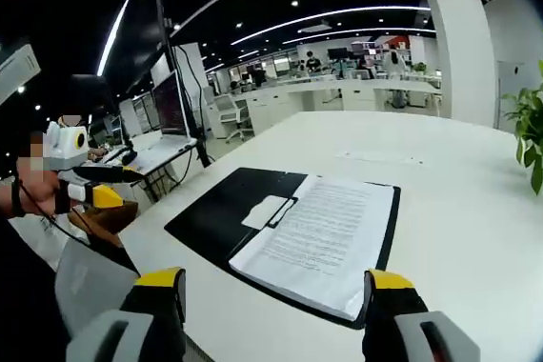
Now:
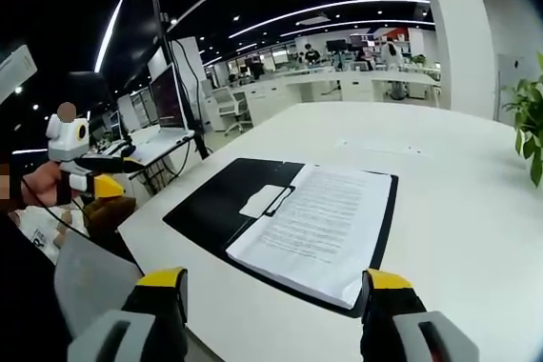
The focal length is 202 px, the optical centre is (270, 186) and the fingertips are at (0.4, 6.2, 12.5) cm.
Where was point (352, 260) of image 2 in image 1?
[355, 272]
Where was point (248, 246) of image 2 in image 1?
[251, 258]
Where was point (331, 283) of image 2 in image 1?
[335, 295]
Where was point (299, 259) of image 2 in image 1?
[302, 272]
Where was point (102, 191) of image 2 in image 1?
[101, 201]
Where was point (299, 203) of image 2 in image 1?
[302, 215]
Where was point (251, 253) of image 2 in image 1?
[255, 265]
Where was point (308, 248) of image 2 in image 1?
[311, 260]
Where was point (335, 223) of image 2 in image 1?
[338, 235]
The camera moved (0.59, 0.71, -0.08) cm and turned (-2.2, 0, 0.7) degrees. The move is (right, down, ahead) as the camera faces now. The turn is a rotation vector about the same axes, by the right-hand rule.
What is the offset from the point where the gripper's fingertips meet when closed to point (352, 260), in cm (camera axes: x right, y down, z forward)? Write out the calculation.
Same point in image 1: (355, 272)
Lens distortion: too large to triangulate
Estimated depth ~ 24.8 cm
Right of the camera ~ 11.3 cm
Down from the camera ~ 10.2 cm
From the fingertips = (right, down, depth) - fingertips = (11.3, 10.2, 24.8) - (0.4, 6.2, 12.5) = (10.9, 4.0, 12.3) cm
Would the fingertips close on that exact spot? no
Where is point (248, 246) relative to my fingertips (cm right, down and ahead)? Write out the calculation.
Same point in image 1: (251, 258)
Lens distortion: small
Corrected for the turn = (251, 258) rotated by (2.2, 0, -0.7) degrees = (252, 250)
Parallax in x = 252 - 248 = 4 px, too small to triangulate
Estimated depth ~ 32.2 cm
Right of the camera ~ -3.7 cm
Down from the camera ~ 9.9 cm
From the fingertips = (right, down, depth) - fingertips = (-3.7, 9.9, 32.2) - (0.4, 6.2, 12.5) = (-4.1, 3.7, 19.7) cm
Would the fingertips close on that exact spot? no
